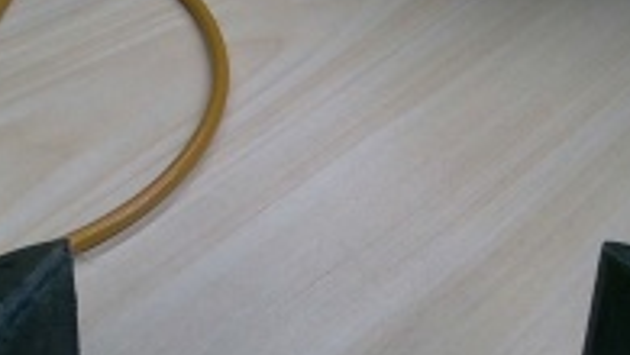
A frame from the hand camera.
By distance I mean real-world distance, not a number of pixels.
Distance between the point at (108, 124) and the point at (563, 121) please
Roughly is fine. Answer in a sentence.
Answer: I'd say 6 inches.
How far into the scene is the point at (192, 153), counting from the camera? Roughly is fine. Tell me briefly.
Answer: Roughly 8 inches.
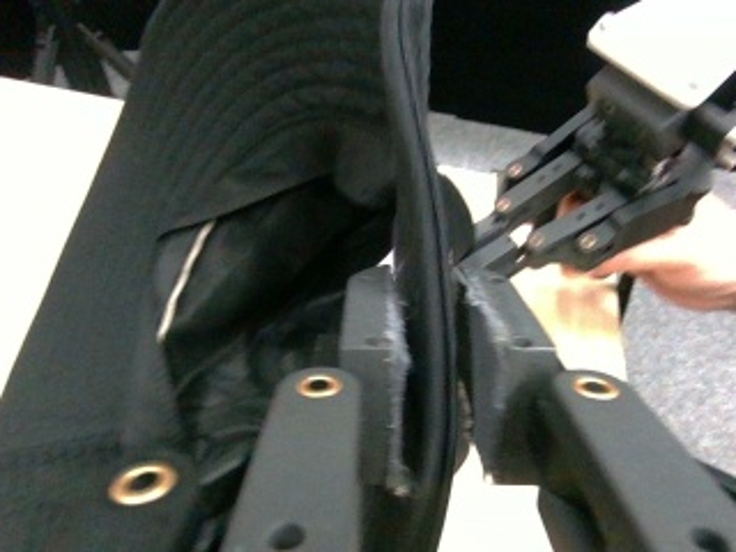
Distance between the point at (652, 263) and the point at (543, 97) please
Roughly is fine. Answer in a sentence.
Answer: I'd say 46 inches.
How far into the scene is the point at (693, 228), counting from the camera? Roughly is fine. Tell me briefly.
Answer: Roughly 10 inches.
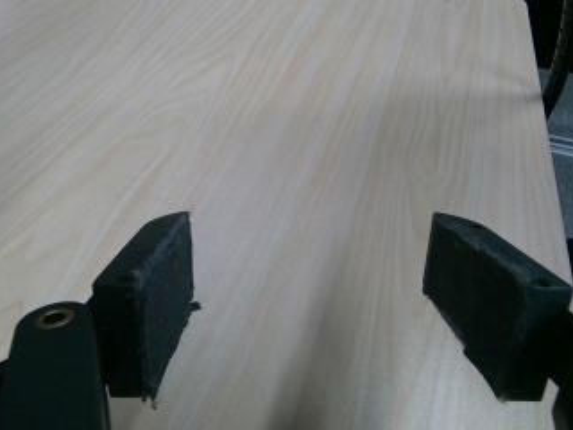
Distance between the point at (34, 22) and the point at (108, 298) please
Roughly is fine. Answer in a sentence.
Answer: I'd say 16 inches.
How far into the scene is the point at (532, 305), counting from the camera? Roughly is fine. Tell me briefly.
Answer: Roughly 3 inches.
